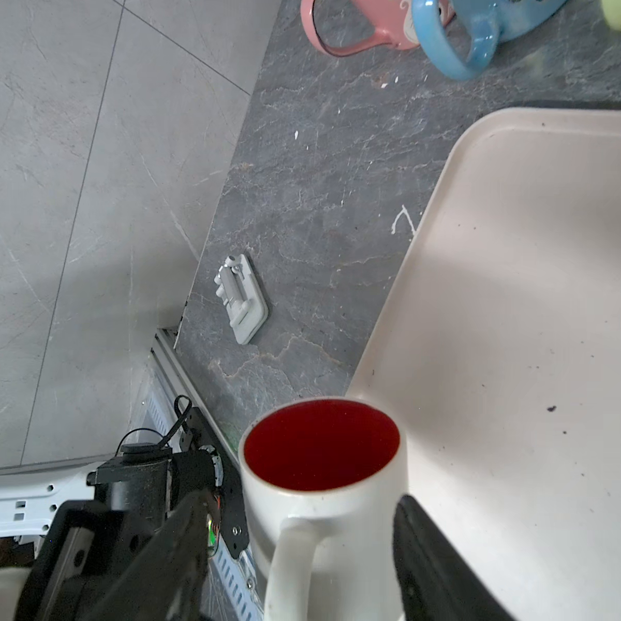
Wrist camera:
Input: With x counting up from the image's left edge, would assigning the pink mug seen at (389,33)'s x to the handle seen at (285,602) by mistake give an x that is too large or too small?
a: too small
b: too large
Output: b
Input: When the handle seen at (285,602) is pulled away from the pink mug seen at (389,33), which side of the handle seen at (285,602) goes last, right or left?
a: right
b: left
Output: a
